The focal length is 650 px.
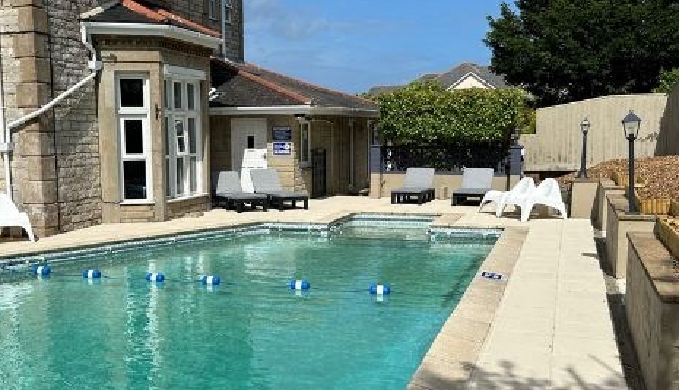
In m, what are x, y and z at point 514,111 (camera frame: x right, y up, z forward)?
(5.27, 2.55, 20.38)

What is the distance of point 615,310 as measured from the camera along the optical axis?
746 centimetres

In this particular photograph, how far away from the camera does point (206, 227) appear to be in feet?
43.5

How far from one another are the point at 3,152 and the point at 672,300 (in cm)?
1118

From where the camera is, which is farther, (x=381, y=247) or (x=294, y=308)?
(x=381, y=247)

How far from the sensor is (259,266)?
1097cm

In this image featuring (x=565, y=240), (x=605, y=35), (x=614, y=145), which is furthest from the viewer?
(x=605, y=35)

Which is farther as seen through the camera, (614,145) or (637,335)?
(614,145)

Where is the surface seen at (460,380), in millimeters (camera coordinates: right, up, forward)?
(876, -1359, 4993)

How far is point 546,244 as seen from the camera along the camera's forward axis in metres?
11.0

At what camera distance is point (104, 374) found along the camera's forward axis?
242 inches

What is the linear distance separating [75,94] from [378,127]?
10.9m

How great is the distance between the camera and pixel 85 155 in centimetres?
1292

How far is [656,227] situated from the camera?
7357 millimetres

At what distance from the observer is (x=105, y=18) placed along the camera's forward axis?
13.0m

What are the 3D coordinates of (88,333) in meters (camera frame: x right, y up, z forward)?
(-2.90, -1.60, 7.36)

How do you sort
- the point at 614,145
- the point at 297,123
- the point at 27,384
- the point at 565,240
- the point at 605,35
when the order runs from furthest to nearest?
the point at 605,35 > the point at 614,145 > the point at 297,123 > the point at 565,240 > the point at 27,384

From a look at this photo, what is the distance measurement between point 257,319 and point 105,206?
6860 millimetres

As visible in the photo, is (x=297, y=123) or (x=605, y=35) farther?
(x=605, y=35)

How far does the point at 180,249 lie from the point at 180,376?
21.3 ft

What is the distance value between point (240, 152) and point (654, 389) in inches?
559

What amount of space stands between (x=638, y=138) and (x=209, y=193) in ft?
45.2

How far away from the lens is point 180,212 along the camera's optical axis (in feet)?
48.6
